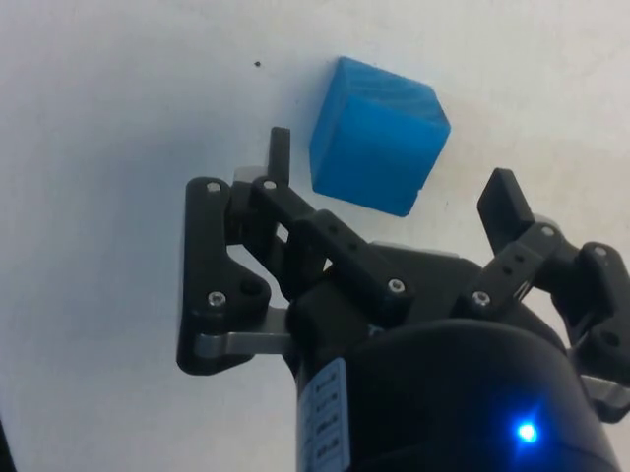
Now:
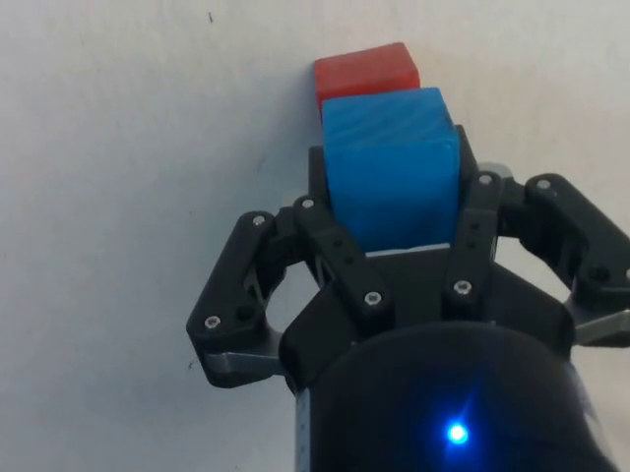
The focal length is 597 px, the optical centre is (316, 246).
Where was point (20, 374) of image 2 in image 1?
out of view
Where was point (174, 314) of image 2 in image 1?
out of view
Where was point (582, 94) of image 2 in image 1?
out of view
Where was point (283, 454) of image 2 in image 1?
out of view
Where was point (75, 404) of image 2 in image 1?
out of view
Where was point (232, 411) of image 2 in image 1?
out of view
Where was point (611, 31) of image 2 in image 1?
out of view
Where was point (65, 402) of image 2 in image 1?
out of view
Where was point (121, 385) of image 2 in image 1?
out of view
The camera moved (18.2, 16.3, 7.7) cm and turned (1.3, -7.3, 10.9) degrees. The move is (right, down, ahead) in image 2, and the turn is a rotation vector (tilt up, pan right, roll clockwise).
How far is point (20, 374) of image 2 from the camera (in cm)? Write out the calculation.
Same point in image 1: out of view, so can't triangulate
Depth by eye ≈ 44.1 cm
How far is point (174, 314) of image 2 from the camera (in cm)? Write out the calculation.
Same point in image 1: out of view, so can't triangulate
Depth by eye ≈ 41.4 cm
